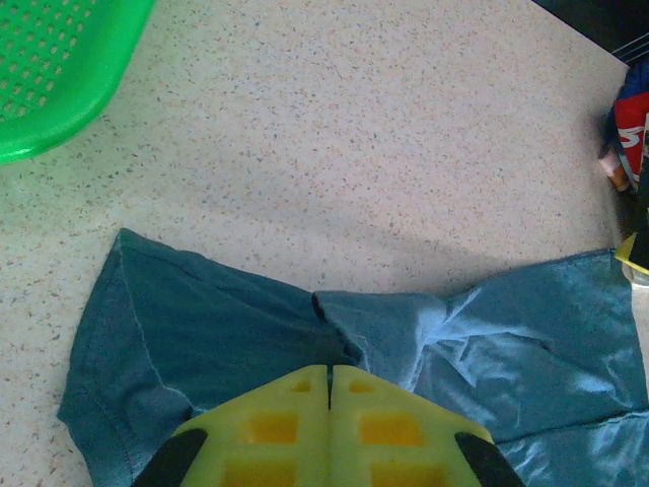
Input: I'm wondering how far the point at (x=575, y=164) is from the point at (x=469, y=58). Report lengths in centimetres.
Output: 20.7 cm
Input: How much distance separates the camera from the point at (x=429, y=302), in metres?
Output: 0.346 m
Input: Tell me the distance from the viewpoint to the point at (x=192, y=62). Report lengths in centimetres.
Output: 29.7 cm
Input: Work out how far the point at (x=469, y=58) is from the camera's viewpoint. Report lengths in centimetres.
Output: 44.1 cm
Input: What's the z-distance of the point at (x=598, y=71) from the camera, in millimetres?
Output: 568 mm
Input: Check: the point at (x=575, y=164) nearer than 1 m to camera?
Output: yes
